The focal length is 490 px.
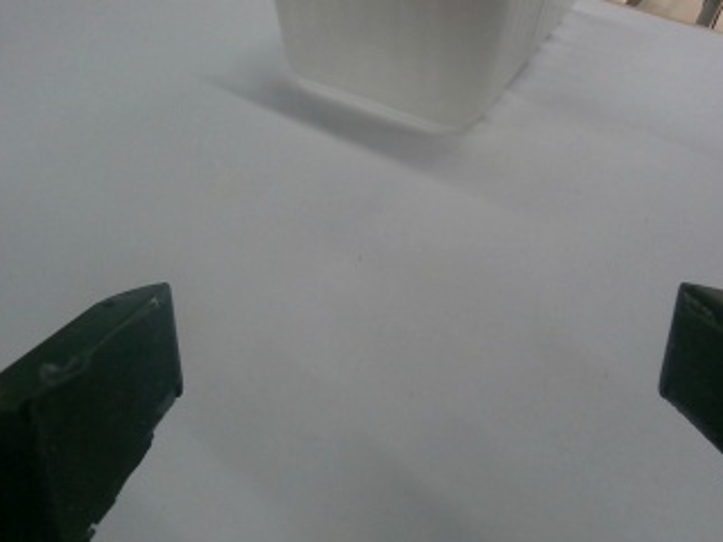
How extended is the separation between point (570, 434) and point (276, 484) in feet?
0.341

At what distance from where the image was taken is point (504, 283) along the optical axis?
8.40 inches

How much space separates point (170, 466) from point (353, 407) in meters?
0.065

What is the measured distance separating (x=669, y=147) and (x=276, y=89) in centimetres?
23.6

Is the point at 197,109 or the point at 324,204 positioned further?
the point at 197,109

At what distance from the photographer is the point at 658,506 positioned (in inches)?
6.19

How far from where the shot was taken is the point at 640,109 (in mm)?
296

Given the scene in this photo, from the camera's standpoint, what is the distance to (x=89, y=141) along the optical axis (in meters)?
0.281

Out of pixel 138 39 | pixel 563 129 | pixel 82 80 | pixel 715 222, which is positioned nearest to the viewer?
pixel 715 222

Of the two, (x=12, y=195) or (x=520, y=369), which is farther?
(x=12, y=195)

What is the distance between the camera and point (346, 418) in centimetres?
17.7

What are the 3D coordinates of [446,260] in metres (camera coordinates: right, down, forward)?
(0.039, -0.005, 0.221)

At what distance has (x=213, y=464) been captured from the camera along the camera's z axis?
167mm

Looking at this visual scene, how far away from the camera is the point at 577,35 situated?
1.171ft

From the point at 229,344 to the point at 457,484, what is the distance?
3.93 inches

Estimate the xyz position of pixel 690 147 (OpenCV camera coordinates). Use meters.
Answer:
(0.187, -0.070, 0.272)

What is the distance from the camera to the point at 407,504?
159 mm
